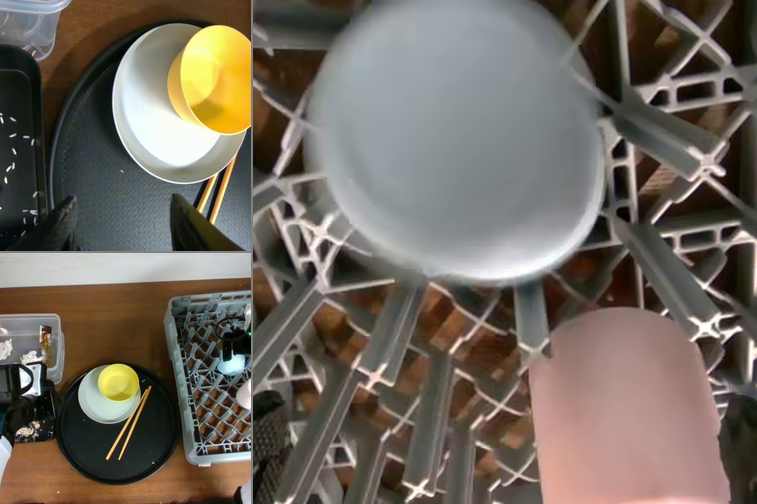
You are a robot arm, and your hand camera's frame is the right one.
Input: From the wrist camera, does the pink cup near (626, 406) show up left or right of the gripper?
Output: right
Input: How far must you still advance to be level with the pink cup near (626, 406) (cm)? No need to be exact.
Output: 5 centimetres
